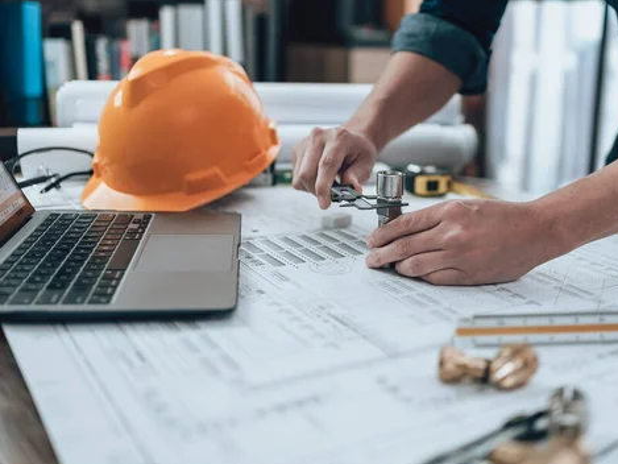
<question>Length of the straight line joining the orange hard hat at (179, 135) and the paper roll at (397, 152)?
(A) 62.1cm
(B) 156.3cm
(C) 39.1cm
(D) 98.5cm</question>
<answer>C</answer>
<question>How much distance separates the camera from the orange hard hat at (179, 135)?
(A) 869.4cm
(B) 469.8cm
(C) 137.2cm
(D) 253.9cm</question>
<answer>C</answer>
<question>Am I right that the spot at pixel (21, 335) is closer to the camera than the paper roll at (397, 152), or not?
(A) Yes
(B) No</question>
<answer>A</answer>
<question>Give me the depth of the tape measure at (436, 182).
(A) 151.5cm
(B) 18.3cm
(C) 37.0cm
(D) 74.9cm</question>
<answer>A</answer>
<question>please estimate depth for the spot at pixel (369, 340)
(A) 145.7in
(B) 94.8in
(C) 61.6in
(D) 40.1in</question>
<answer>D</answer>
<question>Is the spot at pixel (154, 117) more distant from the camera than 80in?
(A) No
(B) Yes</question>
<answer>A</answer>
